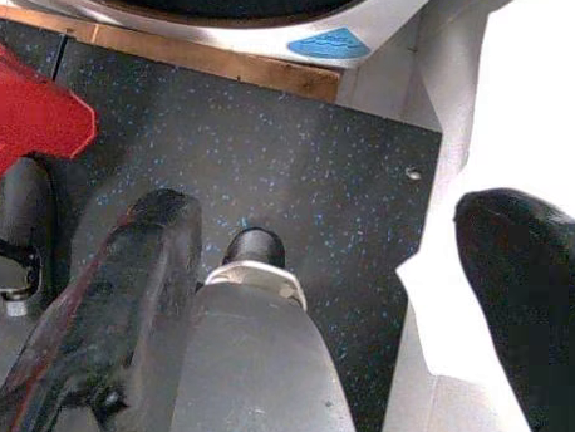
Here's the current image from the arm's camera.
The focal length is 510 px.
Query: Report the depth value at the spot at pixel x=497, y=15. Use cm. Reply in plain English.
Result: Relative to the camera, the spot at pixel x=497, y=15 sits at a depth of 34.4 centimeters.
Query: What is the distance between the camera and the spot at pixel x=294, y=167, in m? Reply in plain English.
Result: Along the camera's viewing axis, the spot at pixel x=294, y=167 is 0.636 meters out.
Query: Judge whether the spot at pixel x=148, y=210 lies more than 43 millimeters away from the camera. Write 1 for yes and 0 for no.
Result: 1
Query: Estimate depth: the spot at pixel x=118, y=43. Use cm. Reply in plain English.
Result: Along the camera's viewing axis, the spot at pixel x=118, y=43 is 68.3 centimeters out.
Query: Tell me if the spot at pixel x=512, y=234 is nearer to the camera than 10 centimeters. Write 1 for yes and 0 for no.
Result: 1
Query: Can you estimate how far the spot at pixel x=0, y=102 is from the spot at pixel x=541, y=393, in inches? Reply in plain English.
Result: Measured point to point, the spot at pixel x=541, y=393 and the spot at pixel x=0, y=102 are 19.5 inches apart.
